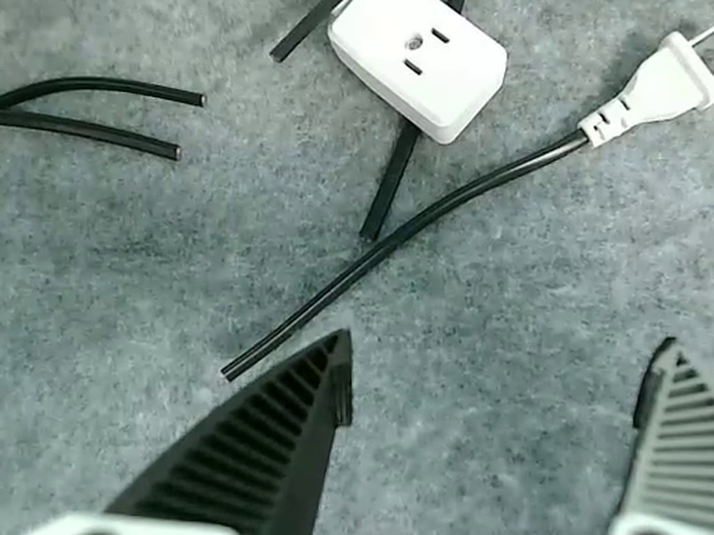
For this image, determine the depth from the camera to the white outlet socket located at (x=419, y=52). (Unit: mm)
176

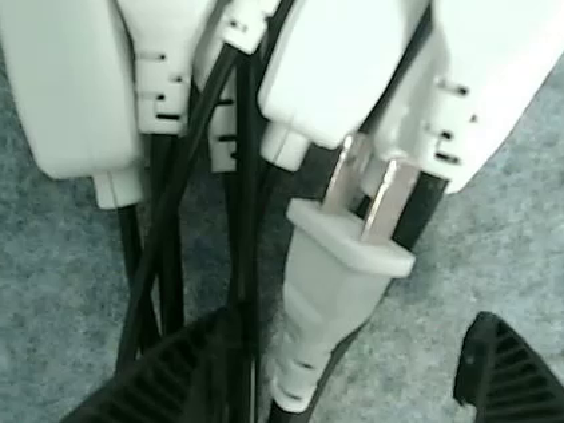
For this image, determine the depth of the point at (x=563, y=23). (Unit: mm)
95

